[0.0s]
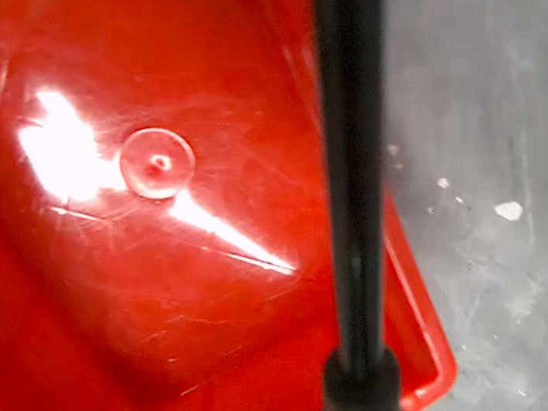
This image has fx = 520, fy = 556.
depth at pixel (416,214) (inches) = 8.5
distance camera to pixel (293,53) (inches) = 7.1
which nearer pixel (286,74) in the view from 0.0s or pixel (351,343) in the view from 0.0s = pixel (351,343) in the view from 0.0s
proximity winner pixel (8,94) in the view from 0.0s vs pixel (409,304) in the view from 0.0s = pixel (409,304) in the view from 0.0s
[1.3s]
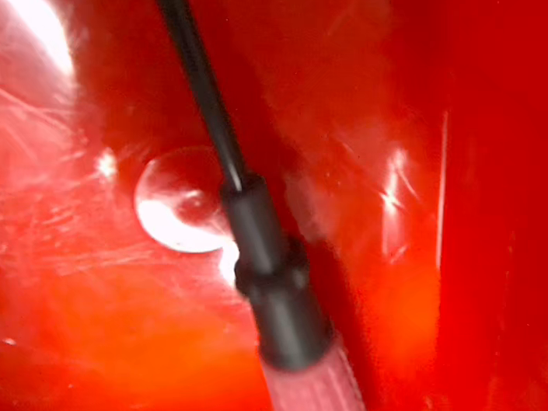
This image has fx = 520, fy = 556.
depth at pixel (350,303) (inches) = 5.3
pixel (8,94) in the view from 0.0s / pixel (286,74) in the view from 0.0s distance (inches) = 3.4
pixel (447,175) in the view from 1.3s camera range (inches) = 4.6
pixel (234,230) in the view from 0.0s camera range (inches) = 8.2
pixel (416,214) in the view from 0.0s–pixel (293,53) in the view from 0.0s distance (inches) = 3.3
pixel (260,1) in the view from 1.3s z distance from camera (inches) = 3.9
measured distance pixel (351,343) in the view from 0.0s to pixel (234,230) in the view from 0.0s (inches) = 5.6
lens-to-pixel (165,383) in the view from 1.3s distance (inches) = 5.6
